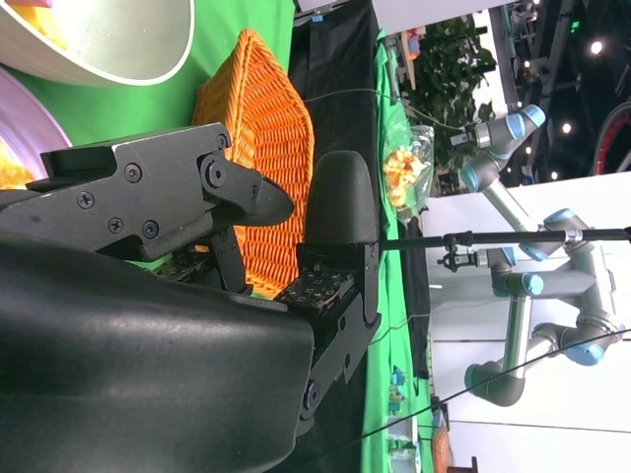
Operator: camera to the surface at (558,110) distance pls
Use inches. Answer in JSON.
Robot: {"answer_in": 212.3}
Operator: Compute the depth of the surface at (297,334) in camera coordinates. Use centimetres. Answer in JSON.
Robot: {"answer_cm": 9.7}
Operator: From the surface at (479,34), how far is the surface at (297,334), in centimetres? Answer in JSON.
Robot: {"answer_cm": 501.8}
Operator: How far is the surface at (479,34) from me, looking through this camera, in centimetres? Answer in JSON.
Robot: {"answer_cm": 421.5}
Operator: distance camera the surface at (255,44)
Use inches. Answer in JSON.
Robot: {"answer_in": 16.8}
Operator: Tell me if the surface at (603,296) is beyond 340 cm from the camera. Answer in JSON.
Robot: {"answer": false}
